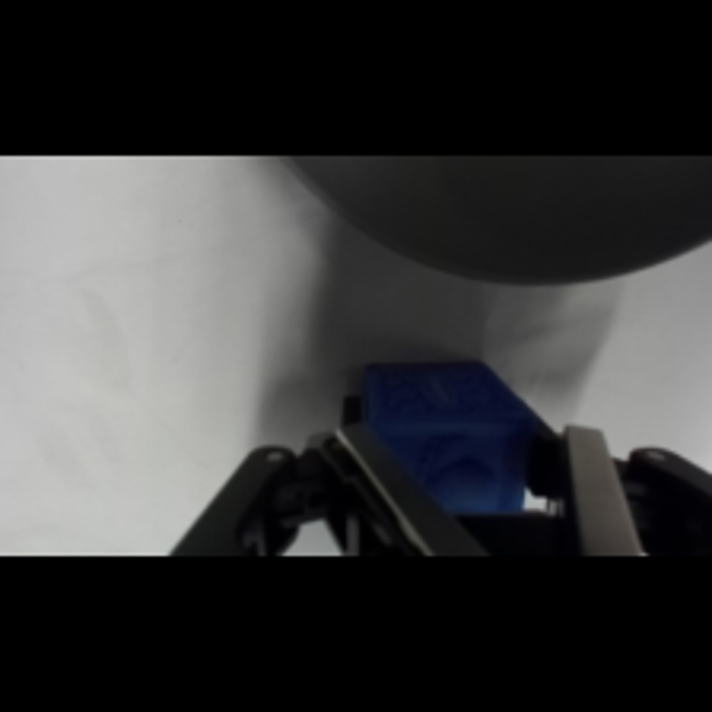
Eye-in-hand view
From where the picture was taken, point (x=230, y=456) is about 19 centimetres away.
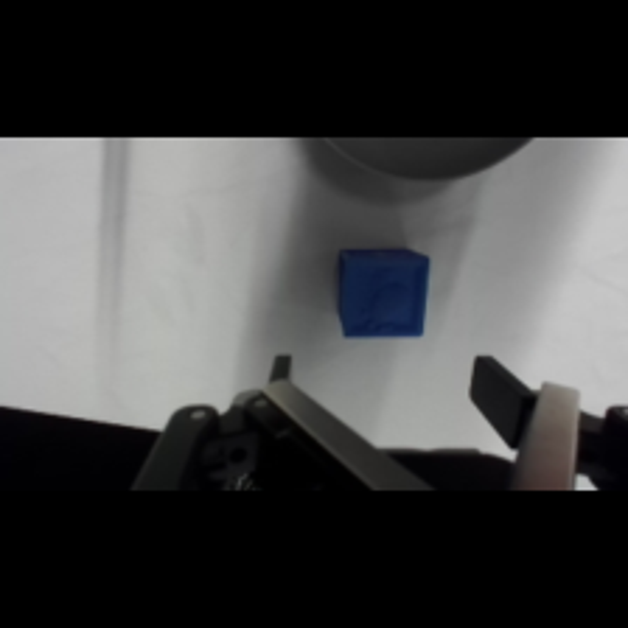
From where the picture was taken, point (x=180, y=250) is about 27 centimetres away.
